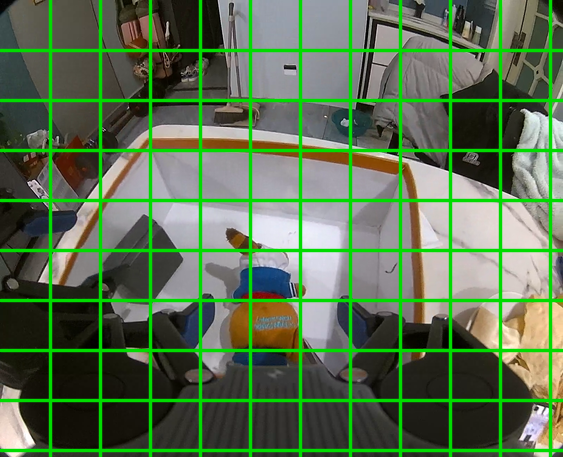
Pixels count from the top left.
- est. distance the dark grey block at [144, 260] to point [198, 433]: 23.9 centimeters
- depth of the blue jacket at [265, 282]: 23.7 centimeters
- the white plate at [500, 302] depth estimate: 22.3 centimeters
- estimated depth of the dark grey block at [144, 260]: 24.3 centimeters
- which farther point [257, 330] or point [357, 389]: point [257, 330]
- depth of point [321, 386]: 5.2 centimeters
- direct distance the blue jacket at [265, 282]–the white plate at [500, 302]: 27.6 centimeters
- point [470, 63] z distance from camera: 45.1 centimeters
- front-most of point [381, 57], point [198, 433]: point [198, 433]
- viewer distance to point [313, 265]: 30.3 centimeters
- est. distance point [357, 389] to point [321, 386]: 0.8 centimeters
